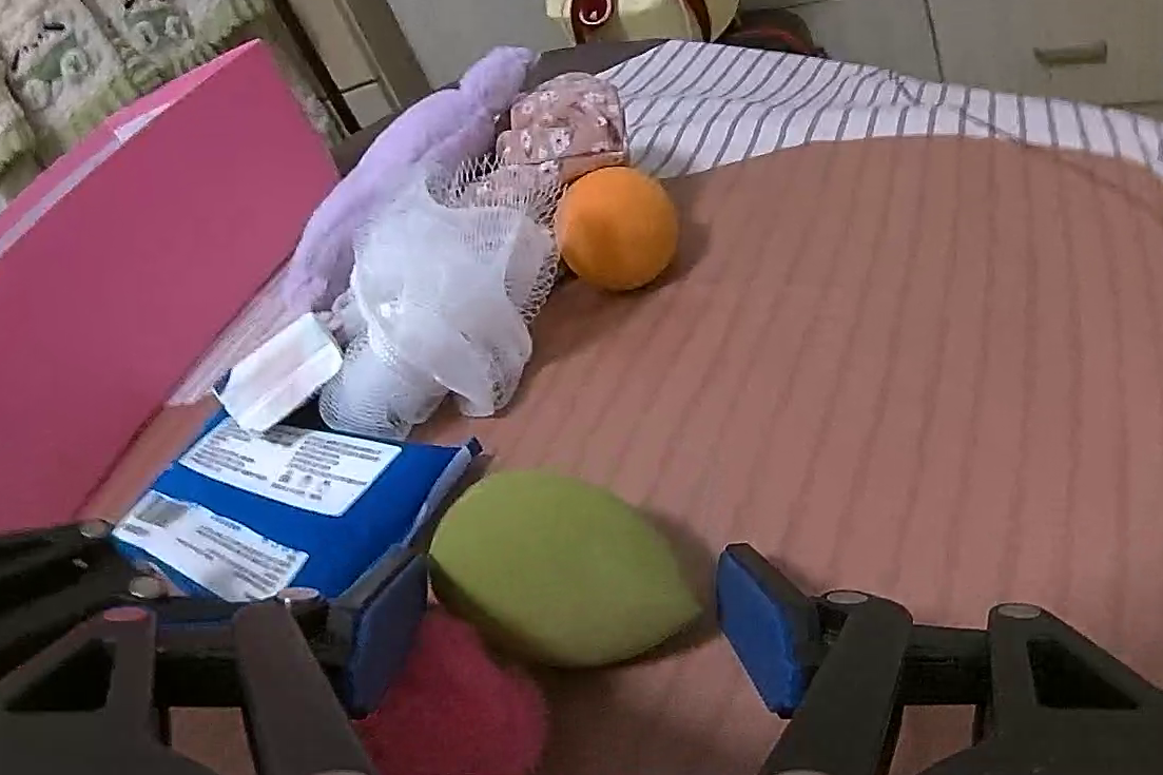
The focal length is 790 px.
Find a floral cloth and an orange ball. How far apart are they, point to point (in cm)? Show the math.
Floral cloth: at (568, 123), depth ≈ 25.0 cm
Orange ball: at (620, 229), depth ≈ 24.1 cm
Gap across the image ≈ 4.1 cm
Depth gap = 25.0 − 24.1 = 0.9 cm
Straight-line distance = √(gap across the image² + depth gap²) = √(4.1² + 0.9²) = 4.2 cm
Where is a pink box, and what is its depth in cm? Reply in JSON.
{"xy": [72, 274], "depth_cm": 30.1}
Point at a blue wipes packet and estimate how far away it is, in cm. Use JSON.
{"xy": [284, 503], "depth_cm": 22.2}
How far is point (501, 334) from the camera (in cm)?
22.7
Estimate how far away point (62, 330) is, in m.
0.299
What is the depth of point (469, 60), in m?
1.049
